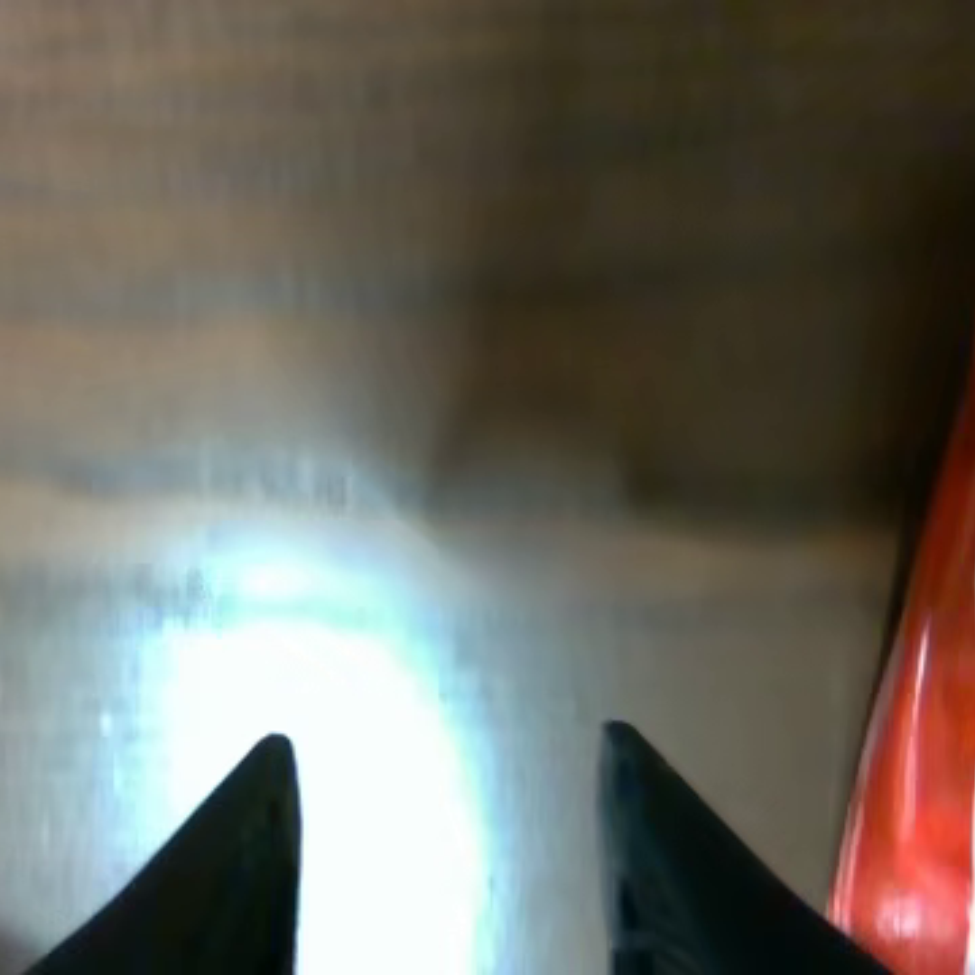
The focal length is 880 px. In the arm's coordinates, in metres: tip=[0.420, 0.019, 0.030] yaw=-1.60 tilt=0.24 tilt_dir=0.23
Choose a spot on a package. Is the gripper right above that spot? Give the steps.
Package: pixel (965, 784)
Spot straight below the gripper: (447, 659)
Gap right in the image ~ 0.072 m
Gap up in the image ~ -0.011 m
Image right, in the arm's axes = (cos(yaw), sin(yaw)) = (cos(-1.60), sin(-1.60)) = (-0.029, -1.000)
Image up, in the arm's axes = (-sin(yaw), cos(yaw)) = (1.000, -0.029)
Move = gap right * image right + gap up * image up = 0.072 * (-0.029, -1.000) + (-0.011) * (1.000, -0.029) = (-0.013, -0.072) m
New position = tip + move = (0.420, 0.019) + (-0.013, -0.072) = (0.407, -0.053) m
Length of the move = sqrt((-0.013)**2 + (-0.072)**2) = 0.073 m
Lined up (within 0.02 m)? 0.073 >= 0.02, so no
